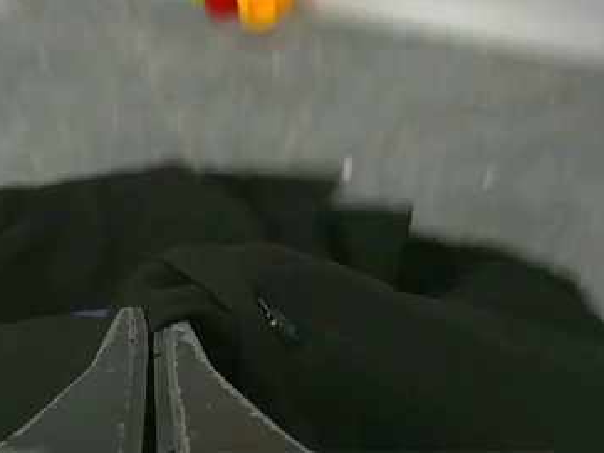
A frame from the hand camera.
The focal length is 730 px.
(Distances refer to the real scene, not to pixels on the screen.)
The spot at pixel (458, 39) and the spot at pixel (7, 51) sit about 44.6 cm from each other.
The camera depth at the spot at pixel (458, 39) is 61.6 cm.
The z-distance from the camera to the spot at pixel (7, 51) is 72.7 cm.
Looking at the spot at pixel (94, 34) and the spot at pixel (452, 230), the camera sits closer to the spot at pixel (452, 230).
